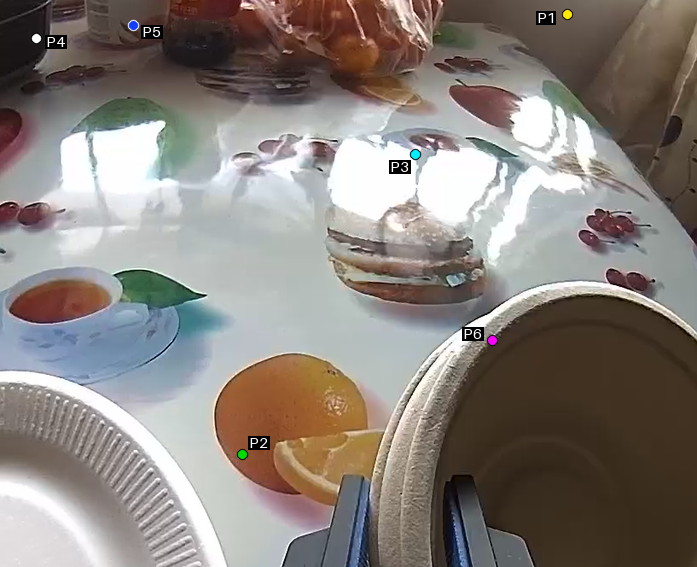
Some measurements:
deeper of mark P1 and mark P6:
Mark P1.
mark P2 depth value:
19 cm.
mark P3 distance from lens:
37 cm.
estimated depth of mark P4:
32 cm.
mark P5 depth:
39 cm.
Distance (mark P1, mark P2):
76 cm.
